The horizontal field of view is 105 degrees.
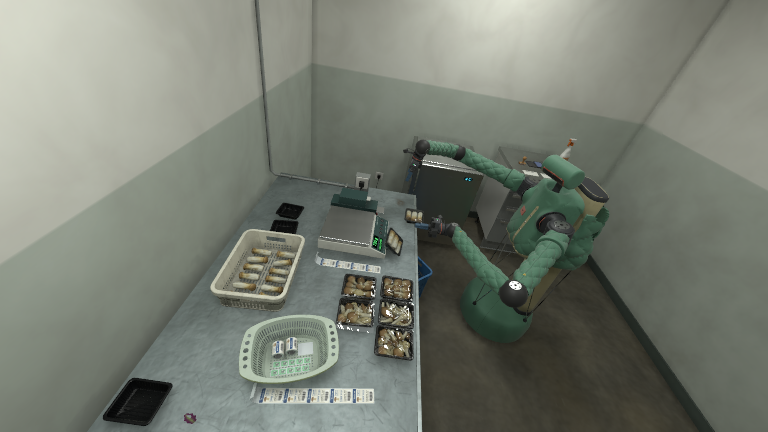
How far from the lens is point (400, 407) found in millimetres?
1040

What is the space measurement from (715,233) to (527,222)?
1.428 m

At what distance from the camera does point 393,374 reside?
112.7 cm

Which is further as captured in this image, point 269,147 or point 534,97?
point 534,97

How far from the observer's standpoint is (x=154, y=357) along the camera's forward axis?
3.435 ft

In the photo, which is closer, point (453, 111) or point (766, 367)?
point (766, 367)

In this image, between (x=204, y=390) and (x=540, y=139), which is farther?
(x=540, y=139)

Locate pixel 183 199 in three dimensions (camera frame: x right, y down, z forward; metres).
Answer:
(-0.821, -0.068, 1.212)

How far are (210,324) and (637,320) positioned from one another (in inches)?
123.83

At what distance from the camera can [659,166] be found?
2525 mm

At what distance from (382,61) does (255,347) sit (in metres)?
2.435

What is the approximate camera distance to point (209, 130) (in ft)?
4.297

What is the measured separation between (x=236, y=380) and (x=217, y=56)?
1.302 m

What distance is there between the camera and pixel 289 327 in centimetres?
116.0

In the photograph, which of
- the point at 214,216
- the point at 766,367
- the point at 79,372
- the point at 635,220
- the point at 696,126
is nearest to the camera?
the point at 79,372

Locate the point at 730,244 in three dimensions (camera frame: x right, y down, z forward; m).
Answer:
(2.268, 0.187, 1.937)

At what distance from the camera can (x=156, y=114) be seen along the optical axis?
3.278ft

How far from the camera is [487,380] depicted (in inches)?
77.99

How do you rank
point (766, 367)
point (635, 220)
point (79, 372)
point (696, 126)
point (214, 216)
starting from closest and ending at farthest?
1. point (79, 372)
2. point (214, 216)
3. point (766, 367)
4. point (696, 126)
5. point (635, 220)

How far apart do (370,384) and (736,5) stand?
11.571 feet

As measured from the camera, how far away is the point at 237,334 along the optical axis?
115.8cm

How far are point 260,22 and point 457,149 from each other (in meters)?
1.390

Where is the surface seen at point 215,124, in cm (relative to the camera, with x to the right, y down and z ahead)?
(-76.7, -41.7, 134.7)
